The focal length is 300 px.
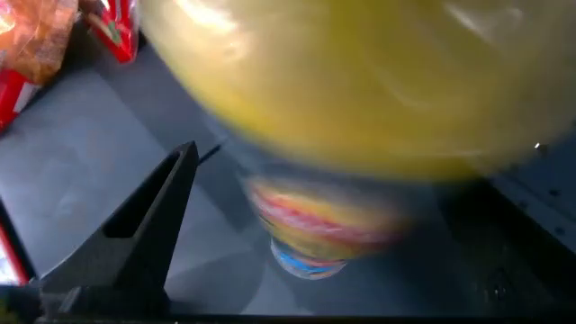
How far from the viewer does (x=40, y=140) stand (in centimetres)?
28.1

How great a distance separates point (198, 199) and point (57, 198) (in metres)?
0.122

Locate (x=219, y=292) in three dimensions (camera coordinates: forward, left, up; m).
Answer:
(0.213, 0.049, -0.093)

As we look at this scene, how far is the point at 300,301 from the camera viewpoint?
0.209m

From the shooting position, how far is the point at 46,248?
23.2 centimetres

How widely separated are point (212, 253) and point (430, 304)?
0.160 metres

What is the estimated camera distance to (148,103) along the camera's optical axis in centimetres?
30.0

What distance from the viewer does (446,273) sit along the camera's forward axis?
0.215 m

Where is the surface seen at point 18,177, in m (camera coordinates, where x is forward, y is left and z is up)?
(0.262, 0.238, -0.012)

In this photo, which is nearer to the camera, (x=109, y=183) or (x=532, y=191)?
(x=532, y=191)

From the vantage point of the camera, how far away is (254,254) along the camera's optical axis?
0.739 feet

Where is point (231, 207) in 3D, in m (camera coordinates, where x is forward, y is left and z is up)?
(0.244, 0.046, -0.036)

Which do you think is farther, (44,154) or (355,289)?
(44,154)

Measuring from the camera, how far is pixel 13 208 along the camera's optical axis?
24.9 centimetres

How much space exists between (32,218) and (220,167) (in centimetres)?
15.7

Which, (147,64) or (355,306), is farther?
(147,64)

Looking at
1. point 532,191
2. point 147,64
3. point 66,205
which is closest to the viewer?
point 532,191

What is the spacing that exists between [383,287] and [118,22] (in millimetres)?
348

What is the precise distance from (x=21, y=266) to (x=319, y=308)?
229 millimetres

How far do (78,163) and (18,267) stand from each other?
9.1 centimetres

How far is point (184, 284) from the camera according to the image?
21.7cm

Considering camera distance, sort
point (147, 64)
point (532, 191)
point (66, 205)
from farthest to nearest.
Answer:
point (147, 64) → point (66, 205) → point (532, 191)

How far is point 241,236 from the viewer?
232mm
